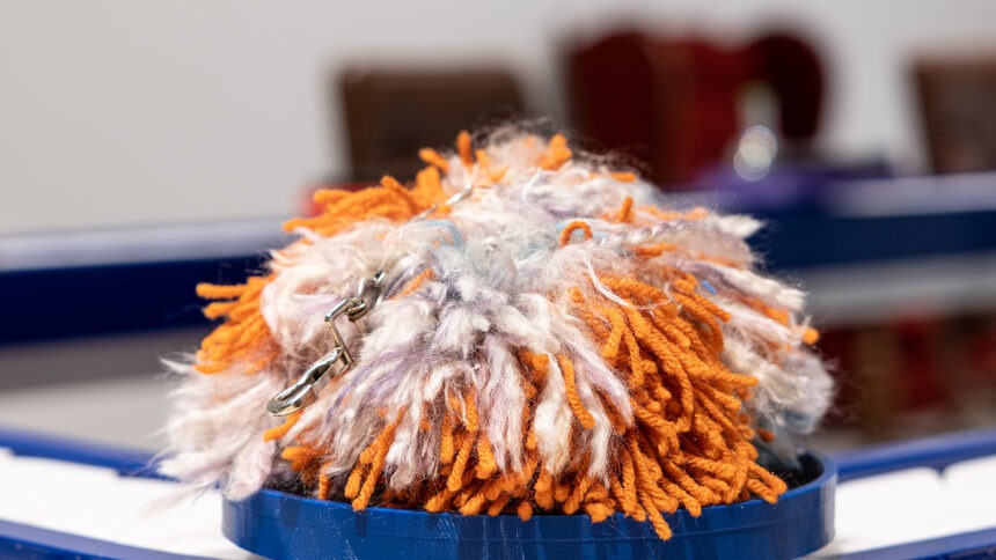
Question: How long is the pom pom @ (509,347), measured along its longest visible side?
a: 8.9 cm
b: 12.7 cm
Answer: b

Question: Give an estimate of the distance between the pom pom @ (509,347) and the metal clasp @ (334,356).
a: 7.2 cm
b: 14.8 cm
c: 3.5 cm
d: 1.7 cm
Answer: c

Question: Along its longest axis, how long is the metal clasp @ (334,356)?
a: 6.3 cm
b: 1.9 cm
c: 3.5 cm
Answer: c

